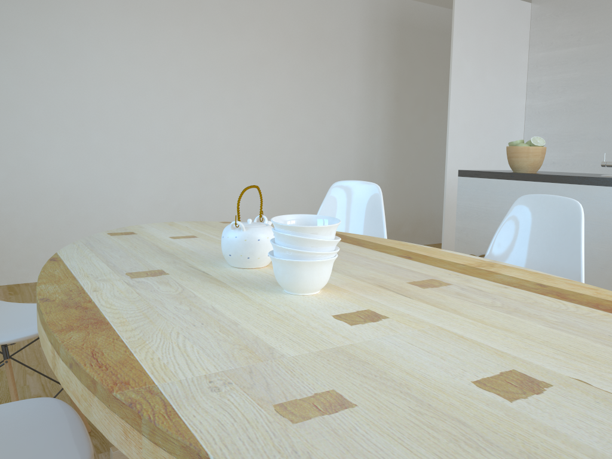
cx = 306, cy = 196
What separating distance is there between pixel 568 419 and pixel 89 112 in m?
4.11

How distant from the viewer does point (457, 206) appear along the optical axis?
3.13m

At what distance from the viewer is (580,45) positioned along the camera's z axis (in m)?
4.33

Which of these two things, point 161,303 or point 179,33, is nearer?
point 161,303

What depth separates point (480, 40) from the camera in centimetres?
439

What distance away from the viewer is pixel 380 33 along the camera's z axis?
18.2ft

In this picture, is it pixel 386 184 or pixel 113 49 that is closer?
pixel 113 49

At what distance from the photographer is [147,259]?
1447mm

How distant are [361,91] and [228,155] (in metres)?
1.63

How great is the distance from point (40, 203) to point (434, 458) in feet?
13.3

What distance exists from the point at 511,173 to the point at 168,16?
3.03 m

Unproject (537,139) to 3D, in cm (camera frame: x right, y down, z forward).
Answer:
(125, -31, 286)

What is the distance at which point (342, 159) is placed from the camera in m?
5.41

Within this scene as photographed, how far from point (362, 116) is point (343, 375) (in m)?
4.93

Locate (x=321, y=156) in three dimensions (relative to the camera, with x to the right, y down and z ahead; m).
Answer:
(0.16, -0.40, 5.28)

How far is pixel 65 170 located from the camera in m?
4.05

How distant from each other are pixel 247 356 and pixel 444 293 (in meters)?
0.55

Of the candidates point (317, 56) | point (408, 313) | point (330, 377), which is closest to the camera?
point (330, 377)

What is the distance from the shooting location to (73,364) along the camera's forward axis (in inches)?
29.9

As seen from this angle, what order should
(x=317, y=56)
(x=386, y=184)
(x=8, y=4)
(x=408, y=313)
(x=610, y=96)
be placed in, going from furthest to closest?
(x=386, y=184) → (x=317, y=56) → (x=610, y=96) → (x=8, y=4) → (x=408, y=313)

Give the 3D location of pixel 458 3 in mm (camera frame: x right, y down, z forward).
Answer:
(1212, -1537, 4216)

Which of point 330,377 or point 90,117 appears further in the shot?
point 90,117

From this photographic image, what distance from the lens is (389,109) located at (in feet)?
18.7
